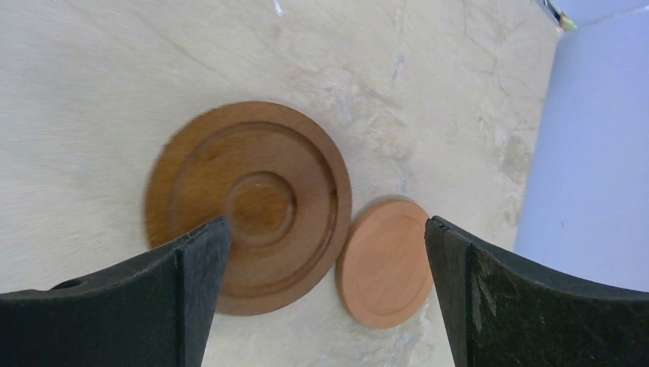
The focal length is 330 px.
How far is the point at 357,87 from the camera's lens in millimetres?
207

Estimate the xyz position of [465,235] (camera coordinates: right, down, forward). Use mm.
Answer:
(47, 16, 115)

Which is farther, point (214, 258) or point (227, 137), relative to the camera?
point (227, 137)

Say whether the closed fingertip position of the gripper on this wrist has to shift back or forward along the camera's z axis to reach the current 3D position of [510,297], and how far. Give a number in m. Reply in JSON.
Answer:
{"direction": "back", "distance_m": 0.070}

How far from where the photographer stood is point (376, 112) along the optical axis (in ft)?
0.714

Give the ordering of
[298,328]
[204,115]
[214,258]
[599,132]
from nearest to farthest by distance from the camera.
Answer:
[214,258]
[204,115]
[298,328]
[599,132]

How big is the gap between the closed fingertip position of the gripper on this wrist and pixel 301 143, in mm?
52

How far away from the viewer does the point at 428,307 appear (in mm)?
262

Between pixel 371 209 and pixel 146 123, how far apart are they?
0.446 ft

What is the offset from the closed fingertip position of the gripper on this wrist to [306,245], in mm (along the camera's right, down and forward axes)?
(-12, 16, 36)

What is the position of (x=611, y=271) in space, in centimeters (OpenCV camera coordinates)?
(24.5, 7.2, 28.7)

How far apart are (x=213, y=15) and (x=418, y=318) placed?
24.2 centimetres

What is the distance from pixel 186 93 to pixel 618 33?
16.73 inches

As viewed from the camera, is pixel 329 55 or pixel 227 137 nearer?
pixel 227 137

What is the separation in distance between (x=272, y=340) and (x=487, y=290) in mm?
138

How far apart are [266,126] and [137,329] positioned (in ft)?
0.370

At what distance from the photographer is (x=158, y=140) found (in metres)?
0.150

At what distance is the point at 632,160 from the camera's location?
0.979 feet

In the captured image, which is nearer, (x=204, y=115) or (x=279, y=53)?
(x=204, y=115)

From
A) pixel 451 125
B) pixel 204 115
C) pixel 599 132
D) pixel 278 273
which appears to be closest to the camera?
pixel 204 115

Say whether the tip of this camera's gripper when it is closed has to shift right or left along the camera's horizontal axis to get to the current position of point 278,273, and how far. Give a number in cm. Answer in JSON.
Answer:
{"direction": "left", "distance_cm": 2.7}

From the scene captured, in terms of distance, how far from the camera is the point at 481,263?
9.5cm

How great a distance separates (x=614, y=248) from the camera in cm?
28.9

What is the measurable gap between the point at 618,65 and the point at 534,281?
37.9 cm

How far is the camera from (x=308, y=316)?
0.202 m

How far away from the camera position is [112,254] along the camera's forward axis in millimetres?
144

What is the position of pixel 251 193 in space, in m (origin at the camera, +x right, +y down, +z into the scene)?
(-0.041, 0.002, 0.170)
